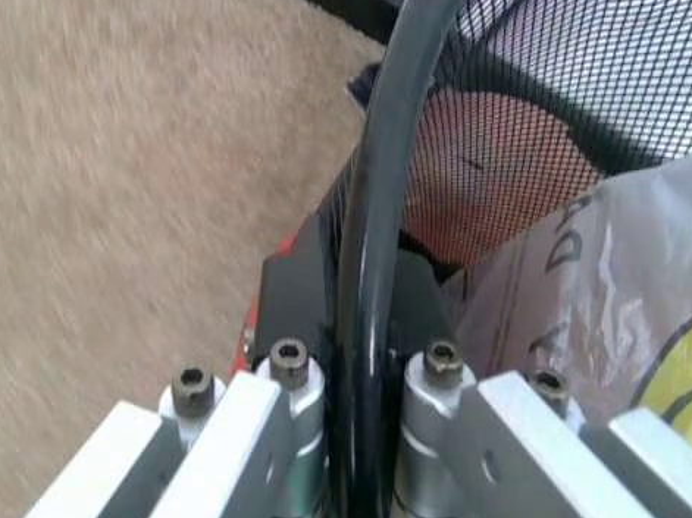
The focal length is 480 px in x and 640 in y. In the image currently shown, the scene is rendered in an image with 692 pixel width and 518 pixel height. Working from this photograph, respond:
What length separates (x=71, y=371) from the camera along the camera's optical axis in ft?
1.091

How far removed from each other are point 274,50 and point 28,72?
0.200 m

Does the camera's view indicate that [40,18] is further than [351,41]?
No

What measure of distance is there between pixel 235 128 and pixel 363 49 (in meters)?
0.138

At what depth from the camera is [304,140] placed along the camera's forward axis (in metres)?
0.420

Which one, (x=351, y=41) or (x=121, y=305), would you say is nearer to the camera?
(x=121, y=305)

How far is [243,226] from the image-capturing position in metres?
0.391

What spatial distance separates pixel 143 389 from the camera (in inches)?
13.74

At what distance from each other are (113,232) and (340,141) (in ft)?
0.664

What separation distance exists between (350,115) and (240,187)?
0.116 meters

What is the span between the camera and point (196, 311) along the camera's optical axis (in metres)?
0.370

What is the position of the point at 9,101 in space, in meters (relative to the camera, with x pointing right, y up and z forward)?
(-0.258, 0.090, 0.336)

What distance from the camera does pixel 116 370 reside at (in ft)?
1.129

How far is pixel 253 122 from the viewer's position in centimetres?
40.4

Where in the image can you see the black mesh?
(592,21)

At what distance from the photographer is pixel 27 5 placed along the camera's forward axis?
348mm

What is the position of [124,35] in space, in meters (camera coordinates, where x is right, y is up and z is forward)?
(-0.183, 0.139, 0.373)
